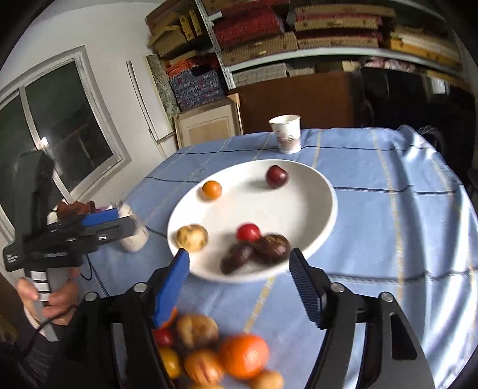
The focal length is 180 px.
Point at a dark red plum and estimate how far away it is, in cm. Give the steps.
Location: (277, 176)
Endpoints: (268, 169), (284, 185)
Size in the image = √((284 − 268)² + (185 − 169)²) = 23 px
True size ≈ 3.8 cm
Depth = focal length × true size ÷ size in the image = 180 × 3.8 ÷ 23 = 29.7 cm
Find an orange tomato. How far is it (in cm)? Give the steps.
Location: (211, 189)
Endpoints: (205, 183), (219, 196)
Size in the image = √((219 − 205)² + (196 − 183)²) = 19 px
True size ≈ 3.5 cm
Depth = focal length × true size ÷ size in the image = 180 × 3.5 ÷ 19 = 33.2 cm
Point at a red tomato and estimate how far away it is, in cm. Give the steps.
Location: (248, 232)
Endpoints: (236, 232), (261, 232)
Size in the image = 261 − 236 = 25 px
True size ≈ 3.2 cm
Depth = focal length × true size ÷ size in the image = 180 × 3.2 ÷ 25 = 23.0 cm
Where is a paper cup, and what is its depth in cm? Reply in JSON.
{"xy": [286, 133], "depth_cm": 39.3}
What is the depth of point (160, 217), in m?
0.377
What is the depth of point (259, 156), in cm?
46.4
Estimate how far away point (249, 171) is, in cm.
36.5
